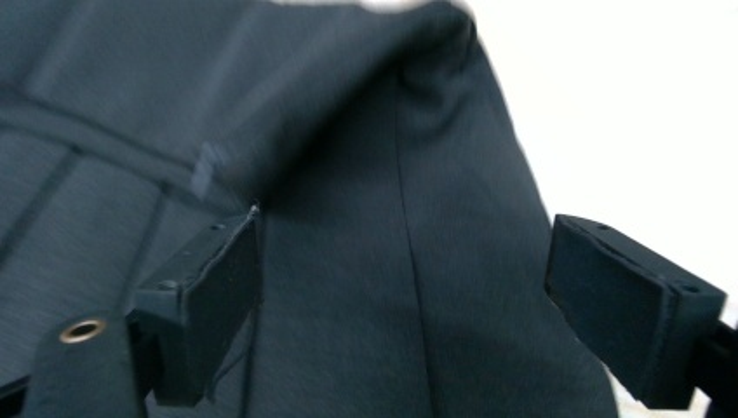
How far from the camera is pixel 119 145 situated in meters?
0.219

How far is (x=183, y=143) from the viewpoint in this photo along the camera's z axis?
218mm

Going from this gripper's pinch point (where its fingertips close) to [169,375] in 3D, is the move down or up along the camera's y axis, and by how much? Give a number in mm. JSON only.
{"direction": "down", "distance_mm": 23}

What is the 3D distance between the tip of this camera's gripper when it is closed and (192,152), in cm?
15.5

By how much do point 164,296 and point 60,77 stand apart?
255 millimetres

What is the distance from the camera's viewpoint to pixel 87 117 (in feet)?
0.744

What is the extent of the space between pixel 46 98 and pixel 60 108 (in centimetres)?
1.3

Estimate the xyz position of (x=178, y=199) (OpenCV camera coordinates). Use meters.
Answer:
(-0.103, -0.005, 0.205)

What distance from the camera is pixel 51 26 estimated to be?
25.4cm

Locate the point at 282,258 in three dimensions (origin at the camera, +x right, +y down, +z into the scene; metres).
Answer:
(-0.043, 0.025, 0.189)

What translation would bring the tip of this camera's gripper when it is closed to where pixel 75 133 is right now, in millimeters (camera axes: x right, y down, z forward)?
(-183, -51, 111)

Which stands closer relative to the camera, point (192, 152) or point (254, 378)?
point (254, 378)

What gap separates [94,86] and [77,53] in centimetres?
3.2

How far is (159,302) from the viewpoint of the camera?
6.4 cm

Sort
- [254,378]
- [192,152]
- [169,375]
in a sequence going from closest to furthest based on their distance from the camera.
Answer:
[169,375]
[254,378]
[192,152]

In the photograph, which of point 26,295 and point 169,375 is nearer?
point 169,375

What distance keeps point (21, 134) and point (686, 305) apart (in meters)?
0.309

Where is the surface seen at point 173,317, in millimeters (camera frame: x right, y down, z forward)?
(-33, 19, 65)

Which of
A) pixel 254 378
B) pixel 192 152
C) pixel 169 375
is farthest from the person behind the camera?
pixel 192 152

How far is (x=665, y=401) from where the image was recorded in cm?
6.7

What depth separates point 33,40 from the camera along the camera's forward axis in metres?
0.249

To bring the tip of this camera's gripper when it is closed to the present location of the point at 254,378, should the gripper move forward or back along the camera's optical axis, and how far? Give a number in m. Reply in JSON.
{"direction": "forward", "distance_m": 0.050}

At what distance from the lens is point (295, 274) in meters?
0.185

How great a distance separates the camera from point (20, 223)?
0.644ft

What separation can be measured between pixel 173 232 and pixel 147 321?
0.146 metres
